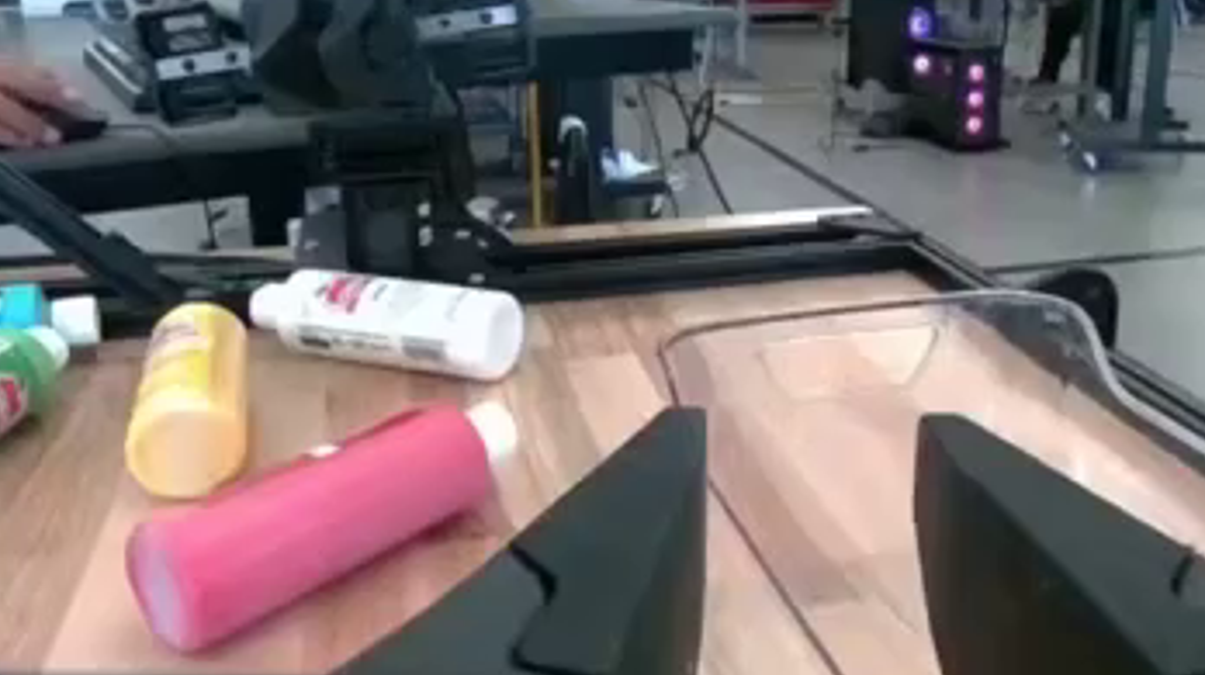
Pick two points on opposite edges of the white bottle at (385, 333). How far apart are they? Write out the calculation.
Real size ≈ 4.8 cm
Opposite edges: (382, 365), (392, 279)
Size in the image = √((392 − 382)² + (365 − 279)²) = 87 px
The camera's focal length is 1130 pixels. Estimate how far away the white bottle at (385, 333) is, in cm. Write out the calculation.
Depth = focal length × real size ÷ size in the image = 1130 × 4.8 ÷ 87 = 62.3 cm
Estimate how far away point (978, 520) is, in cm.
8.5
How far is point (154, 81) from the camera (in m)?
1.067
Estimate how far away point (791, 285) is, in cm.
79.1
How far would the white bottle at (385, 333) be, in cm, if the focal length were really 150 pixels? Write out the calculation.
Depth = focal length × real size ÷ size in the image = 150 × 4.8 ÷ 87 = 8.3 cm
